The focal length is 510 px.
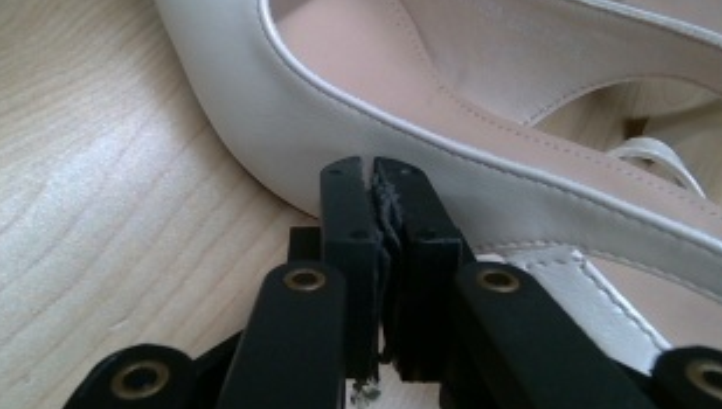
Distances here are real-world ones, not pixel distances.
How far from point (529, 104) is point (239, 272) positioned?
8.6 centimetres

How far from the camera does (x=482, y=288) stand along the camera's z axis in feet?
0.235

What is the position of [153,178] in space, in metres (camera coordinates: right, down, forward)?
(-0.052, -0.006, 0.122)

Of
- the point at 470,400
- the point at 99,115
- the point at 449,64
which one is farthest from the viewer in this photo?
the point at 449,64

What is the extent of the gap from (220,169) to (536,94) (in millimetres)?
84

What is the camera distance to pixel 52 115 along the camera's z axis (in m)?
0.114

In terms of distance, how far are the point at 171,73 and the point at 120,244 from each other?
0.047 meters

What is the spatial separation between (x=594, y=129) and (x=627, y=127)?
2.1 centimetres

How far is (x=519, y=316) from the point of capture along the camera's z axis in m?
0.066

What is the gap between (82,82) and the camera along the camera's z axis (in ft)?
0.390

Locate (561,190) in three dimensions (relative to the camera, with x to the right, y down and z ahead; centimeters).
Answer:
(3.3, -0.2, 8.8)

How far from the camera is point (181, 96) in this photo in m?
0.130

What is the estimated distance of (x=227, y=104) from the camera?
0.386ft

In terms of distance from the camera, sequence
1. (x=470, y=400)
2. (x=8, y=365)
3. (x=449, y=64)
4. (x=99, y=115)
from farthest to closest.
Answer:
1. (x=449, y=64)
2. (x=99, y=115)
3. (x=8, y=365)
4. (x=470, y=400)

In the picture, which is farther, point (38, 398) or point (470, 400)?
point (38, 398)

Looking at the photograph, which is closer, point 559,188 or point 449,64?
point 559,188

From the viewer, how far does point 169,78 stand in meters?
0.130

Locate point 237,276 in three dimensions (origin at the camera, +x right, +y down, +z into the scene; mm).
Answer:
(-31, 18, 126)

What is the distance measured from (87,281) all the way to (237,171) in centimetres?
4.5

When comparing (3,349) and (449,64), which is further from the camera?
(449,64)

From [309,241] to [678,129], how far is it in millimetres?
214

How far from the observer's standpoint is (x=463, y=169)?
9.3cm

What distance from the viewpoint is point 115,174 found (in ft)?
0.385
